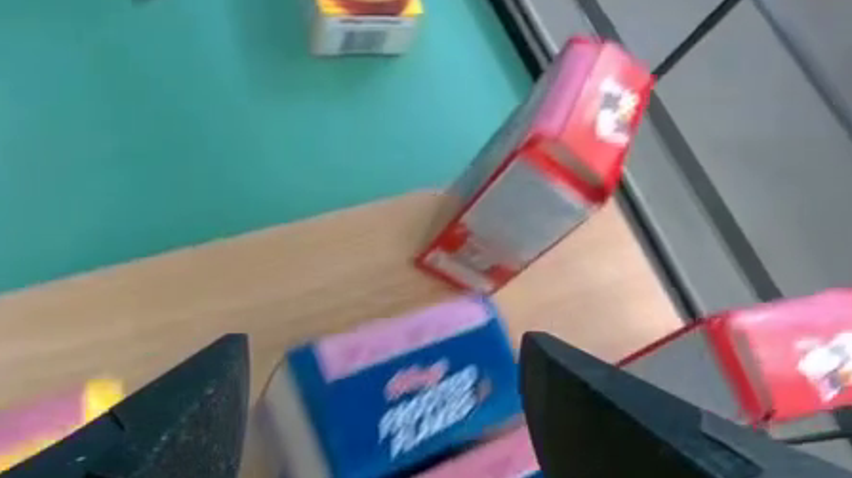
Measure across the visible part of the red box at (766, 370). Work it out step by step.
Actual span ≈ 4.1 cm
Edges: (753, 307), (778, 421)
Span in pixels = √((778 − 753)² + (421 − 307)²) = 117 px
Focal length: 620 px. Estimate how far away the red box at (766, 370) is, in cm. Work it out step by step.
Distance from the camera = focal length × actual span ÷ span in pixels = 620 × 4.1 ÷ 117 = 21.7 cm
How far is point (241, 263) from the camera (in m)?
0.317
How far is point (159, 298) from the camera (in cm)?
30.1
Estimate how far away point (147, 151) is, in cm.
37.4
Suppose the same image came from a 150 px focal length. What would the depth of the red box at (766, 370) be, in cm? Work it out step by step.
Distance from the camera = focal length × actual span ÷ span in pixels = 150 × 4.1 ÷ 117 = 5.3 cm
